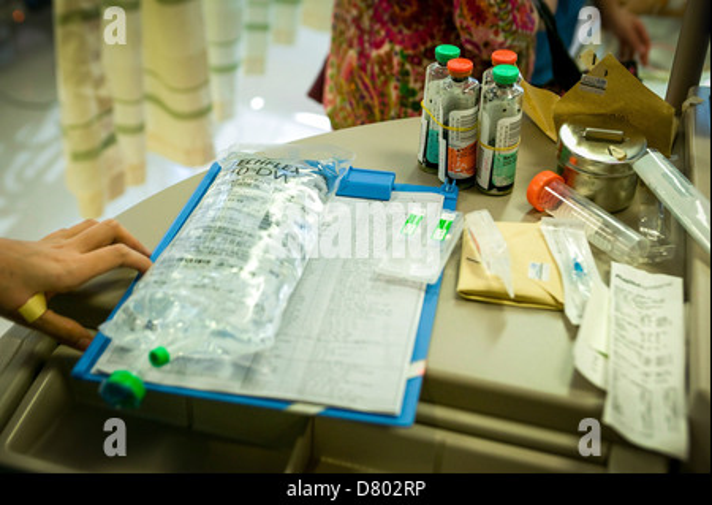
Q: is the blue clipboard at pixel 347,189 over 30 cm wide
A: No
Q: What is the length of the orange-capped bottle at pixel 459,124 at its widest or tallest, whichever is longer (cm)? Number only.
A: 10.0
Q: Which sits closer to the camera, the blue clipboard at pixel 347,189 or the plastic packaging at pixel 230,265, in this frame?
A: plastic packaging
